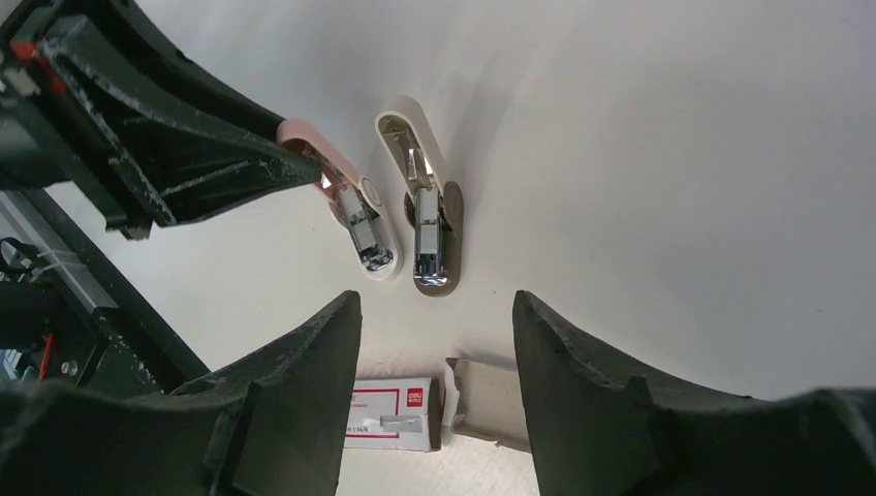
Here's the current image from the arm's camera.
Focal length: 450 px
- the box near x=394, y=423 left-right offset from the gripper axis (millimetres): left 24
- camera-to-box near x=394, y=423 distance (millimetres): 243
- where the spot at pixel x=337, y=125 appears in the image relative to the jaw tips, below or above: above
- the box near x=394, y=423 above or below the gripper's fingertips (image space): below
